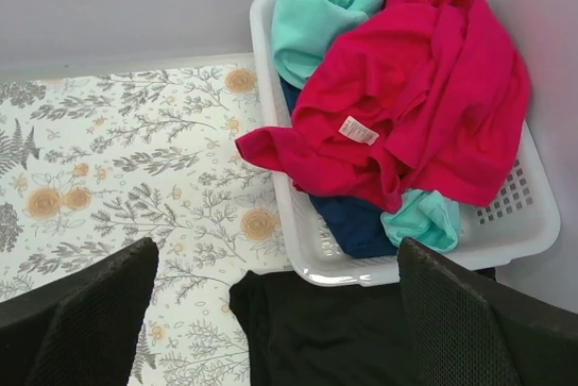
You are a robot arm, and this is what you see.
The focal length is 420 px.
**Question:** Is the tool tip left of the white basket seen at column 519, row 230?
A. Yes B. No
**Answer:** A. Yes

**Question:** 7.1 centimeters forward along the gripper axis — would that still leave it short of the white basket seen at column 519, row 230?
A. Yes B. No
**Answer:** A. Yes

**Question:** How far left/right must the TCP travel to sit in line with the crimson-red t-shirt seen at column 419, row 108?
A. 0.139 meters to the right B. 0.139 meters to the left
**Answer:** A. 0.139 meters to the right

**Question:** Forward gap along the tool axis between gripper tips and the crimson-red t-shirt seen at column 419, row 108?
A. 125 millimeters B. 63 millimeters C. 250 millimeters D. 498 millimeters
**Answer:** C. 250 millimeters

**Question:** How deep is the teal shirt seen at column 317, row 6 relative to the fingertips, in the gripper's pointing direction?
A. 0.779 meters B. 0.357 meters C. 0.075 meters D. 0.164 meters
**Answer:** B. 0.357 meters

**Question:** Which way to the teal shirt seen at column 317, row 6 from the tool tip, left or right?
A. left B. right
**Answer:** B. right

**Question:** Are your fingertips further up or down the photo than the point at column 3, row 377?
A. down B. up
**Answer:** B. up

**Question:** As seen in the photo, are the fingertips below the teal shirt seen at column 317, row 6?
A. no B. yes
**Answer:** B. yes

